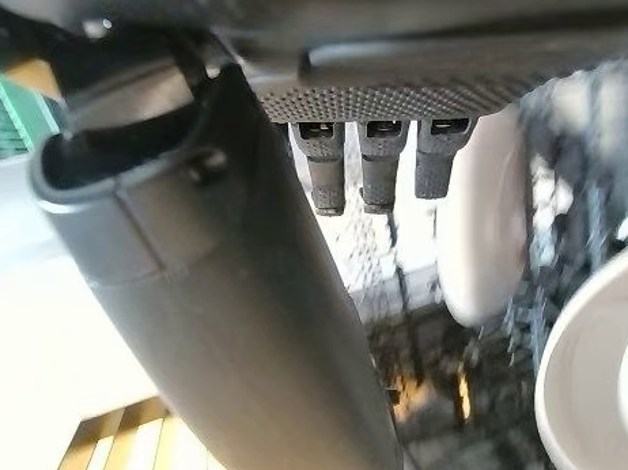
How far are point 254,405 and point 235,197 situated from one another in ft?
0.121

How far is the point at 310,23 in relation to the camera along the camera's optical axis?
0.054m

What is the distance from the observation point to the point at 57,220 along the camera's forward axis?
0.181 feet

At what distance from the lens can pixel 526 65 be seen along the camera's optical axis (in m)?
0.066

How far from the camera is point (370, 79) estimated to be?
70 mm

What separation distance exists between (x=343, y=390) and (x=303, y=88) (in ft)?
0.184

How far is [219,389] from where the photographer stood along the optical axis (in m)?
0.067

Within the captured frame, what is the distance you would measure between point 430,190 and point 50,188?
0.131m

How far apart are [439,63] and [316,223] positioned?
0.032 m

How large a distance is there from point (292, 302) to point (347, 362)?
0.021 m

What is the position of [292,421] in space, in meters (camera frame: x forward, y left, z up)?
(0.073, 0.004, -0.034)

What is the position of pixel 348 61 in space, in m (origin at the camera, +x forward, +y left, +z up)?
(0.063, -0.005, 0.025)

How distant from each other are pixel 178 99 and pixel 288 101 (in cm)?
3.2

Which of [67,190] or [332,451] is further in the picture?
[332,451]

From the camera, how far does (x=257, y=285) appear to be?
60 millimetres

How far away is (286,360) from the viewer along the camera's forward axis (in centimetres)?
6.7

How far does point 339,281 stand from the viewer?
3.04 inches

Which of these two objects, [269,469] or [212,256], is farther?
[269,469]

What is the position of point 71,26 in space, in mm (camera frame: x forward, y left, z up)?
(52, 28, 24)

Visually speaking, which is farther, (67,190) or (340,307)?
(340,307)

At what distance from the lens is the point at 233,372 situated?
6.5 cm
